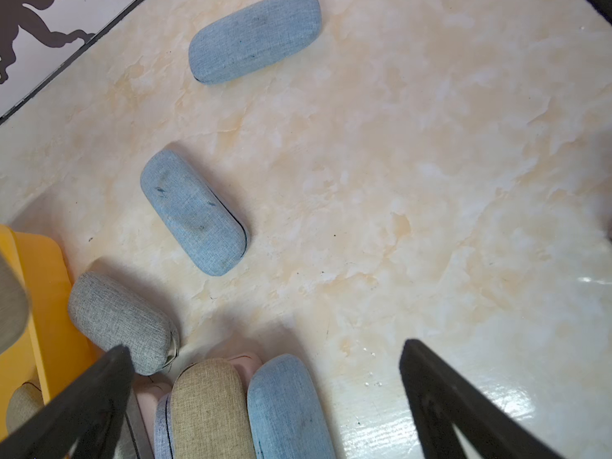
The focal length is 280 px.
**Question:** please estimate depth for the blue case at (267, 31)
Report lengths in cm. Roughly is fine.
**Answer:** Approximately 30 cm.

